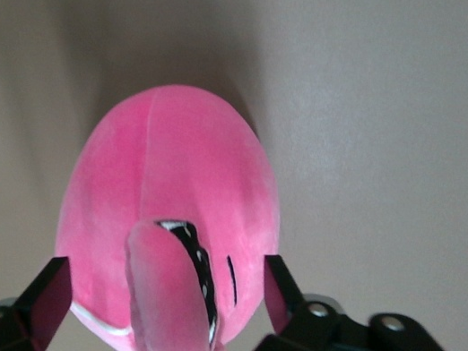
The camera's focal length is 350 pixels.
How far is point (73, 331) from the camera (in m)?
0.372
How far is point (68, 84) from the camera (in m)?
0.310
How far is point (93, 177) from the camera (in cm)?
20.0
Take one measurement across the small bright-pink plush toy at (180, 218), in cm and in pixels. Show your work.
Actual span ≈ 13.2 cm
Edge pixels: (60, 218), (278, 218)
Apparent span = 278 - 60 = 218 px
